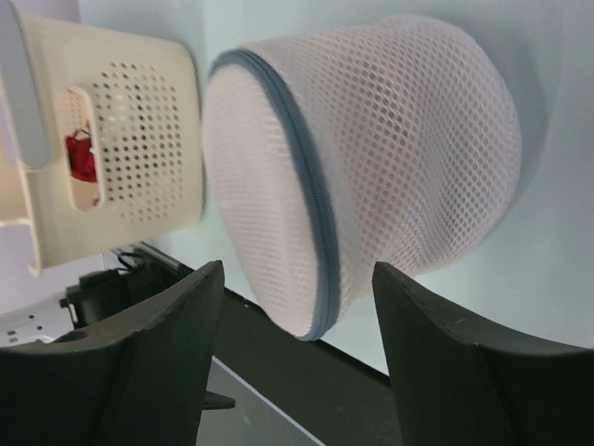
From the lens, the surface at (356, 128) is about 156 mm away.
When the surface at (156, 166) and the surface at (52, 356) are compared by camera distance, the farther is the surface at (156, 166).
Comparing the surface at (21, 137) and the surface at (226, 273), the more distant object is the surface at (226, 273).
Measured from the camera, the surface at (466, 81) is 180 mm away.
